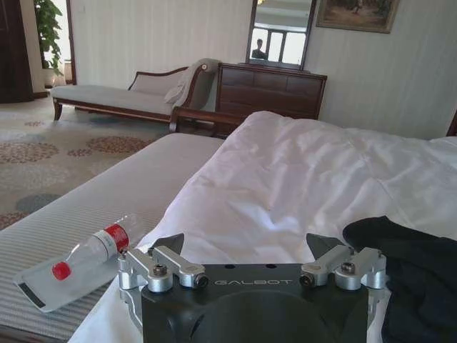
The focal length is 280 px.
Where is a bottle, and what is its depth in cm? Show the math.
Position in the image: (126, 232)
Edge pixels: (91, 236), (105, 260)
Span in the image = √((105 − 91)² + (260 − 236)²) = 28 px
Actual span ≈ 6.1 cm
Distance from the camera = focal length × actual span / span in the image = 280 × 6.1 / 28 = 61.0 cm
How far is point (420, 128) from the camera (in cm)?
333.9
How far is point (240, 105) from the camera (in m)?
3.149
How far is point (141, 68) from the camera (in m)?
3.678
